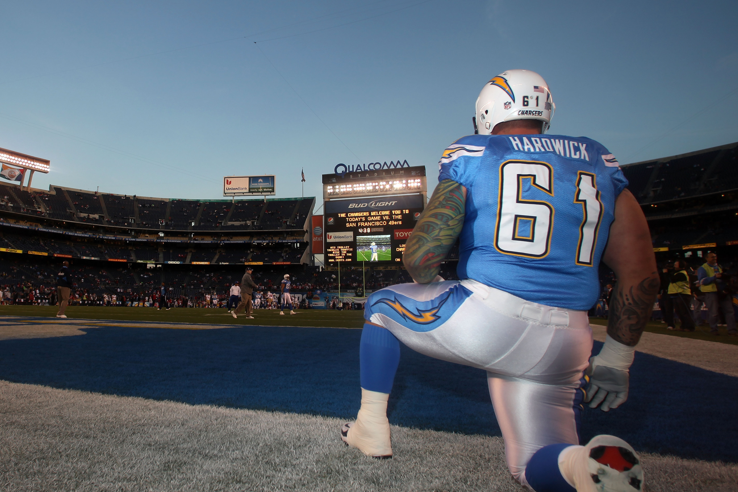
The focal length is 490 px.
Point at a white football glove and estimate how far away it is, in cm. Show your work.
Location: (609, 376)
Endpoints: (600, 409), (618, 341)
Size in pixels = √((618 - 600)² + (409 - 341)²) = 70 px
Actual size ≈ 20.9 cm
Distance = focal length × actual size / size in pixels = 490 × 20.9 / 70 = 146.3 cm
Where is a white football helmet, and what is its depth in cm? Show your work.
Location: (513, 101)
Endpoints: (474, 111), (550, 91)
Size in pixels = √((550 - 474)² + (111 - 91)²) = 79 px
Actual size ≈ 25.5 cm
Distance = focal length × actual size / size in pixels = 490 × 25.5 / 79 = 158.2 cm
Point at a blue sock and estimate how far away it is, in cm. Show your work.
Location: (377, 358)
Endpoints: (377, 325), (379, 392)
Size in pixels = √((379 - 377)² + (392 - 325)²) = 67 px
Actual size ≈ 22.1 cm
Distance = focal length × actual size / size in pixels = 490 × 22.1 / 67 = 161.6 cm
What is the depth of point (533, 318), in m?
1.30
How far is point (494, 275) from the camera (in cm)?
135.8
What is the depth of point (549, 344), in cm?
130.5
